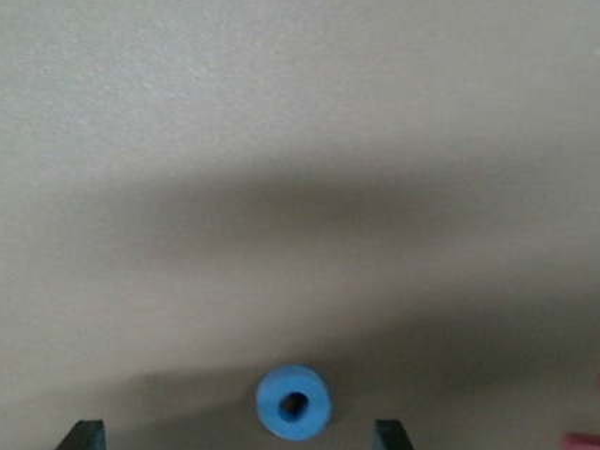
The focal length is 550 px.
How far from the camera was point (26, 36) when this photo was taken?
6.77 inches

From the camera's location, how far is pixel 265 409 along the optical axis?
0.195m

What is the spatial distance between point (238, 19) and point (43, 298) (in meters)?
0.115

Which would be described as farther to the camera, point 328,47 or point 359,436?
point 359,436

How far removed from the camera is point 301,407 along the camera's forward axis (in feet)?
0.659

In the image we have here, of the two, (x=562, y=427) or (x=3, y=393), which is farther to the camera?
(x=562, y=427)

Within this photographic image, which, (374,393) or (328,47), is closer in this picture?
(328,47)

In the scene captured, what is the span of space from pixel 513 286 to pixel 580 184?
0.043 meters

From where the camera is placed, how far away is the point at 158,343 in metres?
0.192

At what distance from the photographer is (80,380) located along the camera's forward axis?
0.191 metres

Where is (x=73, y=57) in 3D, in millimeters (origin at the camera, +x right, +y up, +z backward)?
(-73, 54, -174)

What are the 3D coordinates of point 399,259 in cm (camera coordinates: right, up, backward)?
(3.5, -1.2, -19.6)

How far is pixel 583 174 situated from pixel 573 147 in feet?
0.034

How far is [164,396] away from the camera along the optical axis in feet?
0.644

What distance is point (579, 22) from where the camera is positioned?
0.622 ft

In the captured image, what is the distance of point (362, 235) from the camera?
0.194 meters

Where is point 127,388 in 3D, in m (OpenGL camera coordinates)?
(-0.062, -0.058, -0.194)

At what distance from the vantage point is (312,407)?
7.70 inches

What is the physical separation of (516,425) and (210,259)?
132 mm

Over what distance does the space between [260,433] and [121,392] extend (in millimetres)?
53
